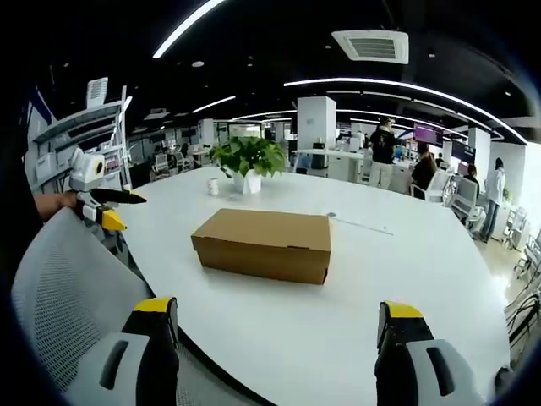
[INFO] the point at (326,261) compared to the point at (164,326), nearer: The point at (164,326).
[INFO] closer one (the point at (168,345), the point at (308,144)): The point at (168,345).
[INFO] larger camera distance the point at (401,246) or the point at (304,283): The point at (401,246).
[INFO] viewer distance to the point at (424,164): 73.2 inches.
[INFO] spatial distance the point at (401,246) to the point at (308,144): 218.7 inches.
